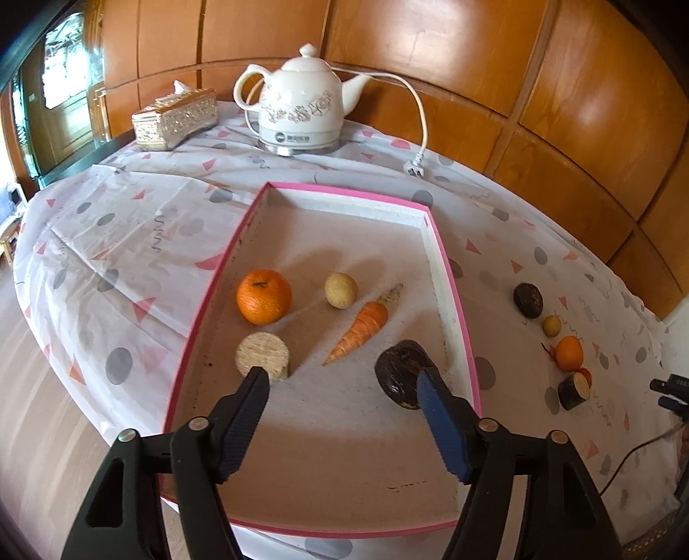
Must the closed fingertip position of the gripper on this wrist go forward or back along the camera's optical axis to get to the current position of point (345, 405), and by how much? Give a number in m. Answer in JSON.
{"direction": "forward", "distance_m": 0.034}

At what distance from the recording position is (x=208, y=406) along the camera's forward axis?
146mm

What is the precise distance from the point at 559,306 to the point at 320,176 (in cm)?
38.0

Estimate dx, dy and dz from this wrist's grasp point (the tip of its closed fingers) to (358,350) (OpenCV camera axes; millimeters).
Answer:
(12, 2, 60)

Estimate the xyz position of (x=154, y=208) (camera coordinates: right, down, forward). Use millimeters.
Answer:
(-242, -118, 262)

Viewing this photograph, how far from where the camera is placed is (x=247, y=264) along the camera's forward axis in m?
0.222

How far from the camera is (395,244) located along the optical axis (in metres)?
0.268

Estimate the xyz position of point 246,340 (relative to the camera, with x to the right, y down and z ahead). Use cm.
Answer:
(-5.9, 2.5, 15.5)

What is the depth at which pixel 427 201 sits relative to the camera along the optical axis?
1.076 ft

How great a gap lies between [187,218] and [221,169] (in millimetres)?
123

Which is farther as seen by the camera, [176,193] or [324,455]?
[176,193]

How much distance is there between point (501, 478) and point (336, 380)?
0.444ft

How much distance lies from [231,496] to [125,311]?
172mm

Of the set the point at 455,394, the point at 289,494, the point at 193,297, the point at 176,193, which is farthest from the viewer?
the point at 176,193

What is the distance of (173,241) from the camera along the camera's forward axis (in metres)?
0.232

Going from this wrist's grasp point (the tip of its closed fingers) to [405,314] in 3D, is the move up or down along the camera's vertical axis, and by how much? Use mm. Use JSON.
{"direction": "up", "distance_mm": 23}

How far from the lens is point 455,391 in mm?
173

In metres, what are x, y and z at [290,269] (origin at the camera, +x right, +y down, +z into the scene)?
(-0.045, -0.026, 0.227)

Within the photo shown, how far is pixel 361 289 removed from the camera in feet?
0.740

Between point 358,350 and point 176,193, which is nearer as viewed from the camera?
point 358,350

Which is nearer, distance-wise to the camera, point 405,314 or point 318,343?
point 318,343

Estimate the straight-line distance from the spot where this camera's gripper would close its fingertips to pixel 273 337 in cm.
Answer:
5.2

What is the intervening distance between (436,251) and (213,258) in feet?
0.703

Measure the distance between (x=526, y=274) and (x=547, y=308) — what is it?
5.9 cm

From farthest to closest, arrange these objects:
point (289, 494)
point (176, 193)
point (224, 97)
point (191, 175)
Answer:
1. point (224, 97)
2. point (191, 175)
3. point (176, 193)
4. point (289, 494)

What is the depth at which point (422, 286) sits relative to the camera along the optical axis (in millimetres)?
239

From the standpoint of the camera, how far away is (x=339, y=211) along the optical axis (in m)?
0.285
